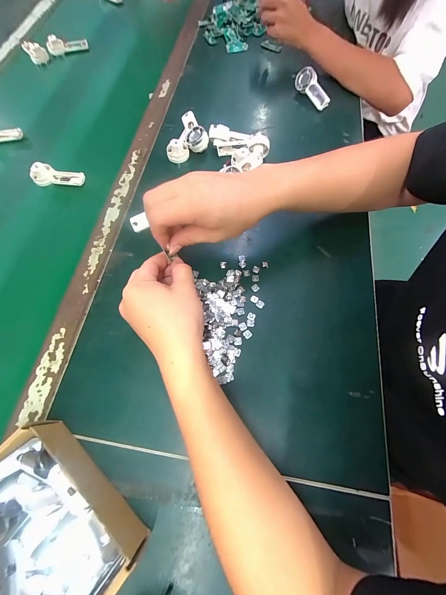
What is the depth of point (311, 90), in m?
0.511
